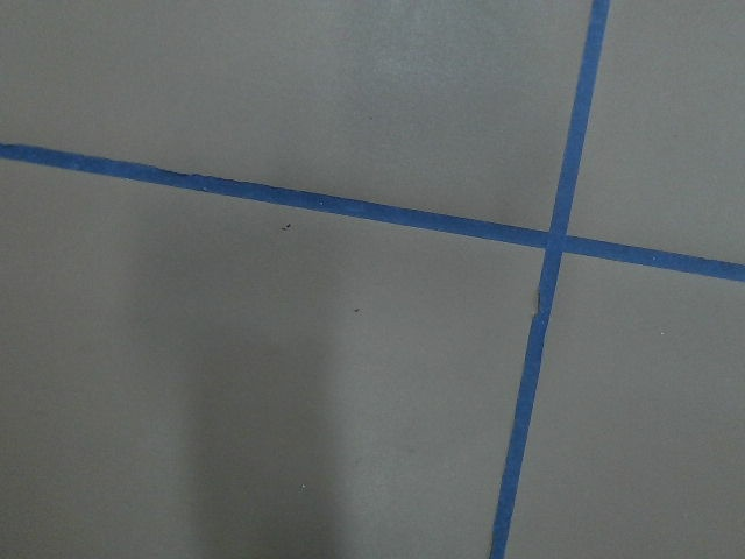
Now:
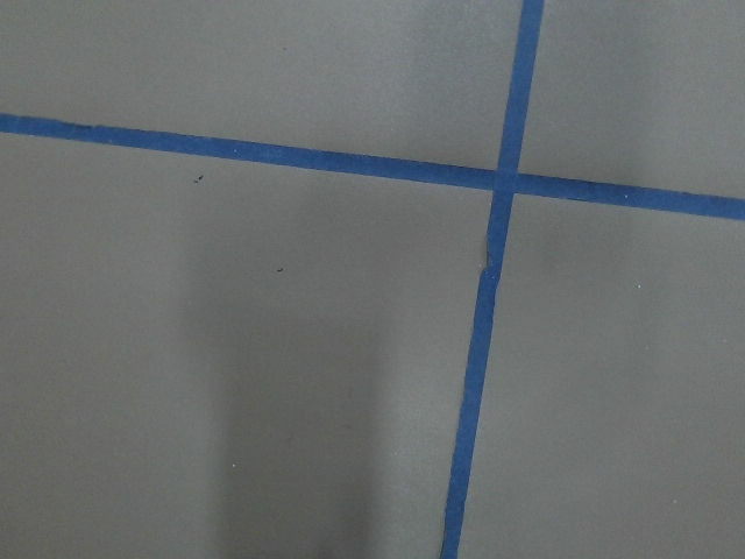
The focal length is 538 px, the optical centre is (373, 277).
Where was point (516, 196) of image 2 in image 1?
[564, 254]
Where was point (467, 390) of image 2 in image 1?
[516, 420]
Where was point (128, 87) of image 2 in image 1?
[224, 142]
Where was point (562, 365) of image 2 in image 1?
[598, 399]
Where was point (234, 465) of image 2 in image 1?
[304, 485]
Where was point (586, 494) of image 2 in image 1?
[614, 510]
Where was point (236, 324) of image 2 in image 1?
[313, 357]
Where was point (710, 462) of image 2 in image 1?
[716, 483]
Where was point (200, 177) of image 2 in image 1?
[288, 225]
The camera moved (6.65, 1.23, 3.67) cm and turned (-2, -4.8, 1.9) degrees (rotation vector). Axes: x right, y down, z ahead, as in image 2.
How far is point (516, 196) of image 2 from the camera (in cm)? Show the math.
Same point in image 1: (564, 254)
Lens distortion: small
Corrected for the turn = (564, 254) rotated by (2, 4.8, -1.9) degrees = (616, 227)
Disparity in x = 616 − 516 = 100 px
Pixels from centre = 616 − 373 = 243 px
Depth = (focal length × move right − pixels from centre × move ahead) ÷ disparity = (538 × 6.65 − 243 × 3.67) ÷ 100 = (3577.7 − 891.81) ÷ 100 = 2685.89 ÷ 100 = 26.9 cm
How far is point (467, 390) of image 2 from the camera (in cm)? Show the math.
Same point in image 1: (516, 420)
Lens distortion: small
Corrected for the turn = (516, 420) rotated by (2, 4.8, -1.9) degrees = (568, 398)
Disparity in x = 568 − 467 = 101 px
Pixels from centre = 568 − 373 = 195 px
Depth = (focal length × move right − pixels from centre × move ahead) ÷ disparity = (538 × 6.65 − 195 × 3.67) ÷ 101 = (3577.7 − 715.65) ÷ 101 = 2862.05 ÷ 101 = 28.3 cm
